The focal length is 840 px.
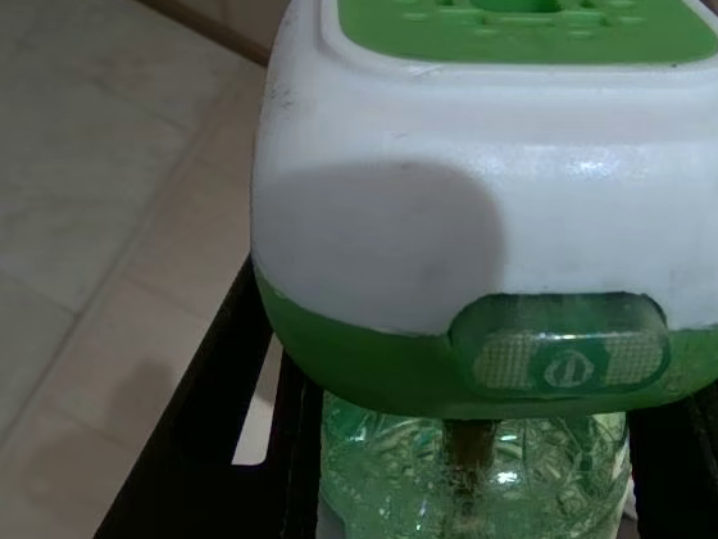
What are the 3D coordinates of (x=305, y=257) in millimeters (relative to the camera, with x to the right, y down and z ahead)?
(-5, -1, 77)

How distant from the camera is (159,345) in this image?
1206mm

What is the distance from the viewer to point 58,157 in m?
1.260

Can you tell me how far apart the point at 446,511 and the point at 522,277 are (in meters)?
0.046

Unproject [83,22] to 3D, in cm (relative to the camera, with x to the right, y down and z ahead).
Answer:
(-42.5, -38.4, 131.3)

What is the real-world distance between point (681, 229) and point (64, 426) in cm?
120.4

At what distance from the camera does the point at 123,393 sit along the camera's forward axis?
1.190 metres

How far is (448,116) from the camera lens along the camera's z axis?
73 millimetres

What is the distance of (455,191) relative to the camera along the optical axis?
71 mm

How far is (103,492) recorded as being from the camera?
116.0 cm

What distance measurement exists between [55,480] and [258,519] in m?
1.179

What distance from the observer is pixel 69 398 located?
1185mm

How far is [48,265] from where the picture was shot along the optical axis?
122.4 cm

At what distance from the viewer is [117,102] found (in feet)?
4.214

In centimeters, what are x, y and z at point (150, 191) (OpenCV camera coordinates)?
(-30.4, -11.5, 125.2)

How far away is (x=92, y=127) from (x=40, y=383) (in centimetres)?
38.2
